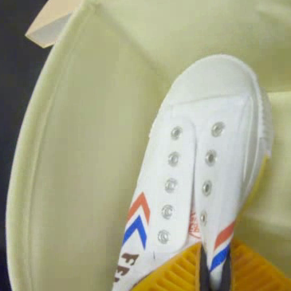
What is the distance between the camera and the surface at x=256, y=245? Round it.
17 cm or so.
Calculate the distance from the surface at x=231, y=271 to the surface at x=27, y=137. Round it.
12 cm
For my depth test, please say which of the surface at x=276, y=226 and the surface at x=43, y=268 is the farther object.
My answer is the surface at x=276, y=226.
